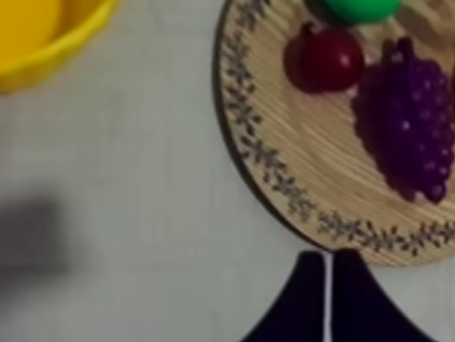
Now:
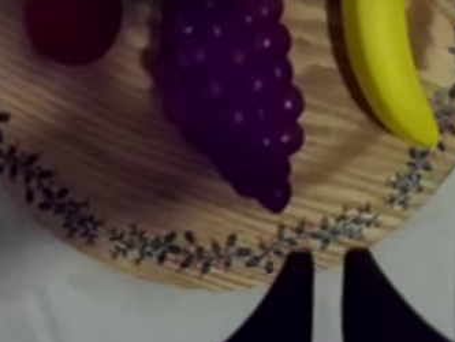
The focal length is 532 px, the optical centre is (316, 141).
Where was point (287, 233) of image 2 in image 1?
[426, 229]
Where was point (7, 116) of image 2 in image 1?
[260, 119]
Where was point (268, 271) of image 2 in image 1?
[414, 255]
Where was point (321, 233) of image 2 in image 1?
[445, 231]
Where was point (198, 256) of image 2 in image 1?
[373, 239]
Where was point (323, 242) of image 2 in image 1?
[445, 238]
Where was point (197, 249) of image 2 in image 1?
[373, 234]
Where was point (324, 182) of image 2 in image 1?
[446, 199]
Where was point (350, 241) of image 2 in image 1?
out of view
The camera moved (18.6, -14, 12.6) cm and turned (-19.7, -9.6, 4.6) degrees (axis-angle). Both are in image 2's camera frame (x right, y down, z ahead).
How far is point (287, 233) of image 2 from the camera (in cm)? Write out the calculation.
Match in image 1: (426, 229)
Lens distortion: small
Without the rotation = (426, 229) rotated by (19.7, 9.6, -4.6) degrees = (525, 30)
Shift in x = 525 - 287 = 238 px
Pixels from centre = 525 - 316 = 209 px
Depth = (focal length * move right - pixels from centre * move ahead) / shift = (532 * 18.6 - 209 * 12.6) / 238 = (9895.2 - 2633.4) / 238 = 7261.8 / 238 = 30.5 cm
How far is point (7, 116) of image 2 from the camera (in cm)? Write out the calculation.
Match in image 1: (260, 119)
Lens distortion: too large to triangulate
Estimated depth: about 25.4 cm
